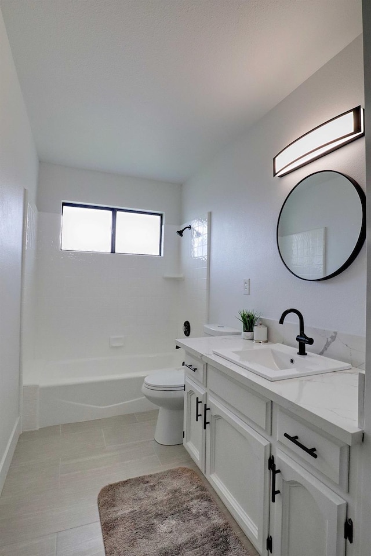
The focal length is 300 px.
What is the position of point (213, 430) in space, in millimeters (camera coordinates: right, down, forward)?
(157, 852, 1646)

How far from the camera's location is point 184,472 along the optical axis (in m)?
1.87

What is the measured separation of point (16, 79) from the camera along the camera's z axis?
1.84 metres

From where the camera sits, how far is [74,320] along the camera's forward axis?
3318 millimetres

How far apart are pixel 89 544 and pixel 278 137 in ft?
8.33

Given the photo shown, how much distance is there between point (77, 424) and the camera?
101 inches

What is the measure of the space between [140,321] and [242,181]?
80.9 inches

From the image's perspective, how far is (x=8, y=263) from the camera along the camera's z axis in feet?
6.01

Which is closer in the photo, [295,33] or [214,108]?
[295,33]

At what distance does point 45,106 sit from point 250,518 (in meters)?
2.79

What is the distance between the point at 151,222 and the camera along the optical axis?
3.80 m

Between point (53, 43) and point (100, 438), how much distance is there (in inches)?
104

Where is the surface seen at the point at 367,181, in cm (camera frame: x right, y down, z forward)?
(51, -27, 83)

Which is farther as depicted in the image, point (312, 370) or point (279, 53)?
point (279, 53)

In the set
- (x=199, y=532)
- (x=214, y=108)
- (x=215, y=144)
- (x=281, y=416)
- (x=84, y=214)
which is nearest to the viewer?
(x=281, y=416)

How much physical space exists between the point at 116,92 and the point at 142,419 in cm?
261

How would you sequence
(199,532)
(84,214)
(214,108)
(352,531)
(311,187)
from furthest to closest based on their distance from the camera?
(84,214)
(214,108)
(311,187)
(199,532)
(352,531)

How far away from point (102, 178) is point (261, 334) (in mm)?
2583

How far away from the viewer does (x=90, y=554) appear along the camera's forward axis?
4.29 ft

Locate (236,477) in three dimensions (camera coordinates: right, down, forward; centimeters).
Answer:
(25, 96, 142)

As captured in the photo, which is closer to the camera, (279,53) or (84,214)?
(279,53)

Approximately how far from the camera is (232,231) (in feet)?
8.43

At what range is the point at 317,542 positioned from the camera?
3.10 ft
